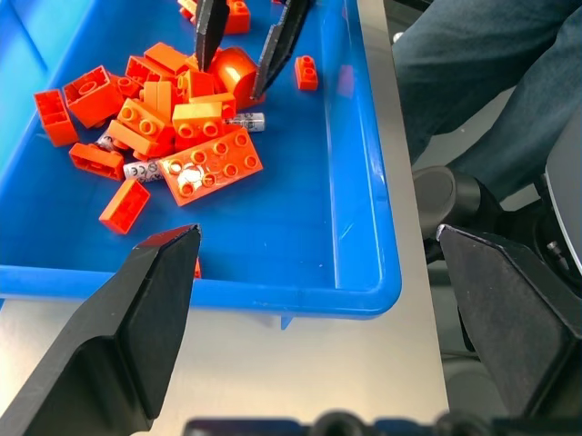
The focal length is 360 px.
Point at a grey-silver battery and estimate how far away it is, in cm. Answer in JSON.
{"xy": [144, 172], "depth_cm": 20.9}
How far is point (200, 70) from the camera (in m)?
0.24
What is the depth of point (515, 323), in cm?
6.8
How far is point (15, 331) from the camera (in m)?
0.17
